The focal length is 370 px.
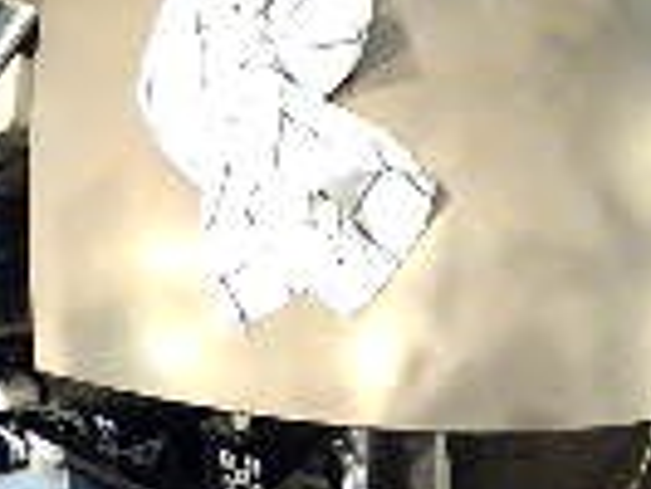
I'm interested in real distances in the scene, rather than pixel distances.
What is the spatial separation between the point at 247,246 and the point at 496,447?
885mm

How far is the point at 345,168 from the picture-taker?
247mm

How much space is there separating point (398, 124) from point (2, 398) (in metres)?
2.23

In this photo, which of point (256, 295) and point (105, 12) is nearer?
point (256, 295)

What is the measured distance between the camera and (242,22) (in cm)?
31.3

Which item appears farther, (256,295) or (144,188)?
(144,188)

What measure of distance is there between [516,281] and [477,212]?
55mm

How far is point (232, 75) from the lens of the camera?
324 millimetres

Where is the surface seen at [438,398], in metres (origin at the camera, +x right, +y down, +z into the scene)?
(0.090, 0.113, 0.275)

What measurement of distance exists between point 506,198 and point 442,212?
4.8 centimetres

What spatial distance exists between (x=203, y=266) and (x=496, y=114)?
0.990 ft

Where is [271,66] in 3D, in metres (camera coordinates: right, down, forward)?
(-0.041, -0.163, 0.321)

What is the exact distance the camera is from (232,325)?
35.5 cm

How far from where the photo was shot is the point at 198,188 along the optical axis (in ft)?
1.27

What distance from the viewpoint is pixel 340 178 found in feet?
0.81

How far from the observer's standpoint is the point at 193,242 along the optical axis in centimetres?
38.6

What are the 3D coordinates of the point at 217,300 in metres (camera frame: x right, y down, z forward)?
(-0.106, 0.057, 0.362)

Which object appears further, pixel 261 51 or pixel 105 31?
pixel 105 31

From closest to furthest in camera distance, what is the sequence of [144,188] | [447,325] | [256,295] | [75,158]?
[447,325] → [256,295] → [144,188] → [75,158]

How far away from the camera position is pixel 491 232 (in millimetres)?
272

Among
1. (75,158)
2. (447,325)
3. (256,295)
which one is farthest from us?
(75,158)

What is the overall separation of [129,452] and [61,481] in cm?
11.8

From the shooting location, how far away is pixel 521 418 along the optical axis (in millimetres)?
250
